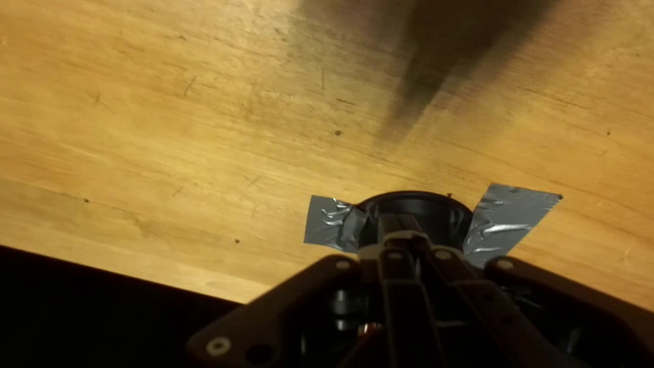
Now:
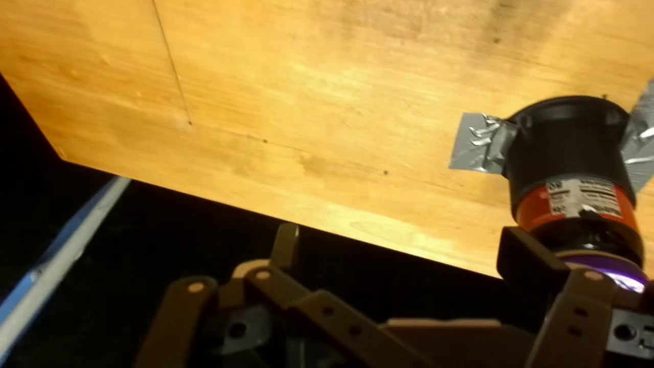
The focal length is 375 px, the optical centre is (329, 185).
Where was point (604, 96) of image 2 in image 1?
[449, 194]
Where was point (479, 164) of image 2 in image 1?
[334, 242]
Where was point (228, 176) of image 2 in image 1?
[48, 231]
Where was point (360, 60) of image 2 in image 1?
[186, 132]
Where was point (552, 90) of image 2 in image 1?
[399, 184]
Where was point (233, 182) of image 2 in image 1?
[56, 237]
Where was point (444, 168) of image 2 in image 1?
[299, 242]
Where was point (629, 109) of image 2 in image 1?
[473, 208]
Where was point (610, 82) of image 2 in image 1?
[454, 183]
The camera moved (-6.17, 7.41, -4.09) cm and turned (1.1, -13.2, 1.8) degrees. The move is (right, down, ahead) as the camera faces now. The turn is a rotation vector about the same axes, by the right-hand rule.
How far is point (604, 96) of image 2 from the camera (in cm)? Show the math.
Same point in image 1: (449, 194)
Lens distortion: small
Corrected for the turn = (449, 194) rotated by (-1.1, 13.2, -1.8) degrees = (554, 197)
Parallax in y = 197 - 96 = 101 px
Pixels from centre = 197 - 185 = 12 px
Depth = (focal length * move down - pixels from centre * move ahead) / parallax = (375 * 7.41 - 12 * (-4.09)) / 101 = (2778.75 - (-49.08)) / 101 = 2827.83 / 101 = 28.0 cm
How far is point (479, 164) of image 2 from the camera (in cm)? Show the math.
Same point in image 1: (334, 242)
Lens distortion: small
Corrected for the turn = (334, 242) rotated by (-1.1, 13.2, -1.8) degrees = (424, 250)
Parallax in y = 250 - 164 = 86 px
Pixels from centre = 250 - 185 = 65 px
Depth = (focal length * move down - pixels from centre * move ahead) / parallax = (375 * 7.41 - 65 * (-4.09)) / 86 = (2778.75 - (-265.85)) / 86 = 3044.6 / 86 = 35.4 cm
